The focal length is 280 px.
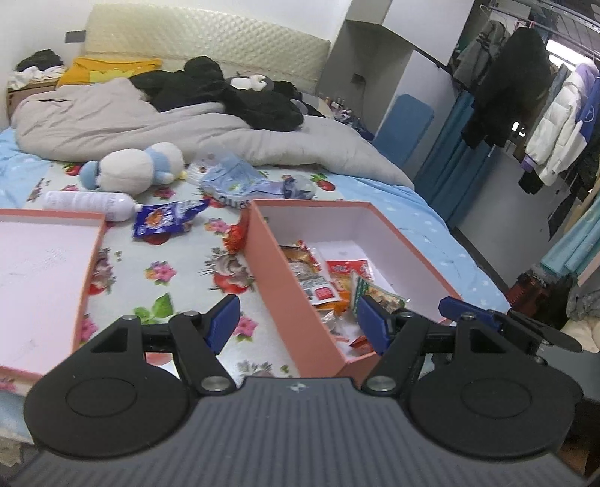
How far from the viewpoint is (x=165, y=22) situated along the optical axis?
4.267ft

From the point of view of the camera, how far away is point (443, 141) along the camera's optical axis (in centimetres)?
229.9

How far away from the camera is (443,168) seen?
7.700 feet

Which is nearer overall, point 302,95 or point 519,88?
point 519,88

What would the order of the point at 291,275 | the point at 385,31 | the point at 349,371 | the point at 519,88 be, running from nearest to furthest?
the point at 349,371, the point at 291,275, the point at 519,88, the point at 385,31

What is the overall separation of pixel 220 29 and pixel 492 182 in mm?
2492

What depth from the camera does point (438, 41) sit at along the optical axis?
5.136 ft

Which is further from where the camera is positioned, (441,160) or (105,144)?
(441,160)

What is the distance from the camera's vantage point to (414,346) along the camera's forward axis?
0.077m

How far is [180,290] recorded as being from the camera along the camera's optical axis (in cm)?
44.2

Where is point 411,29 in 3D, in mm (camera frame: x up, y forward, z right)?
(1458, 1467, 784)

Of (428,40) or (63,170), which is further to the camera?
(428,40)

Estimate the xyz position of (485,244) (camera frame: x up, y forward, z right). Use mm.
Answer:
(-77, 2119, 1662)

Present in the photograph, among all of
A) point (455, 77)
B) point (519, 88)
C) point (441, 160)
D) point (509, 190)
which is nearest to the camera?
point (519, 88)

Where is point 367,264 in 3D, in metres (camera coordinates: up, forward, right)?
(-0.066, 0.641, 0.158)

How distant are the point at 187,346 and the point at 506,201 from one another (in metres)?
2.575

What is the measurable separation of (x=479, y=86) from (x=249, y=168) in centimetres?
131.7

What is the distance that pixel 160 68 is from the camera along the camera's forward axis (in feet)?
4.899

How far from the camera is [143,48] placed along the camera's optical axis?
135.0cm

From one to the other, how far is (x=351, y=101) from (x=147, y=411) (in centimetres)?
251.5

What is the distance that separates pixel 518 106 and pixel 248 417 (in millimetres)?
1770

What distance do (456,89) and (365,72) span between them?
2.799 feet

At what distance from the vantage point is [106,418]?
3.9 cm
